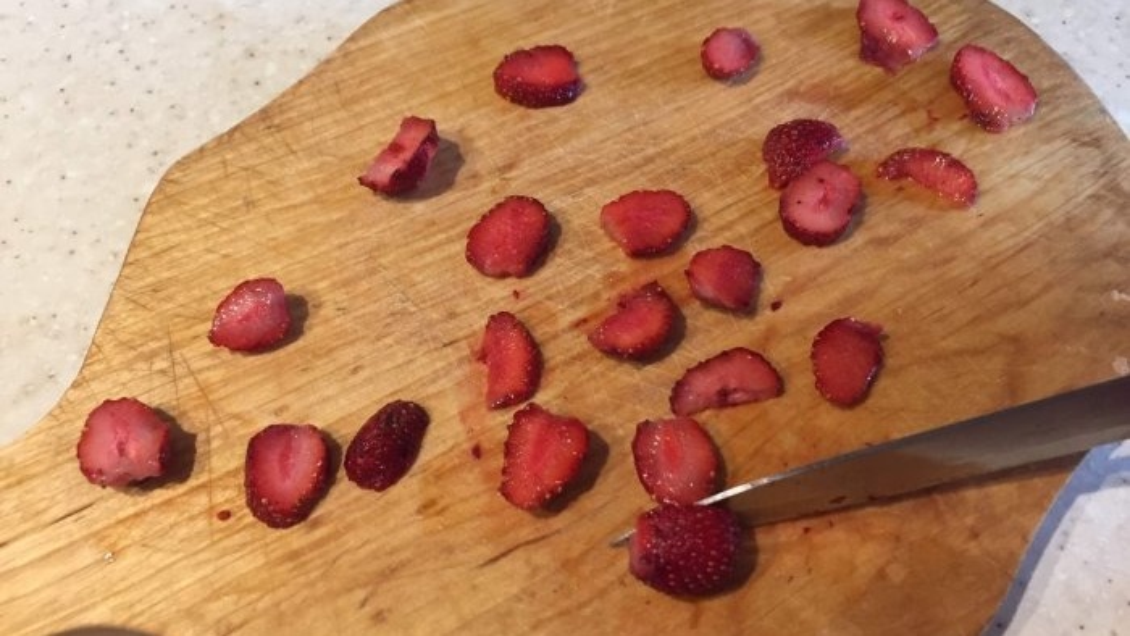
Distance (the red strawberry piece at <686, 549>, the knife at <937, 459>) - 2.5 inches.
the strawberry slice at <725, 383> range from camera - 16.6 inches.
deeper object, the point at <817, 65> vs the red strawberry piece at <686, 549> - The point at <817, 65>.
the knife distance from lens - 15.7 inches.
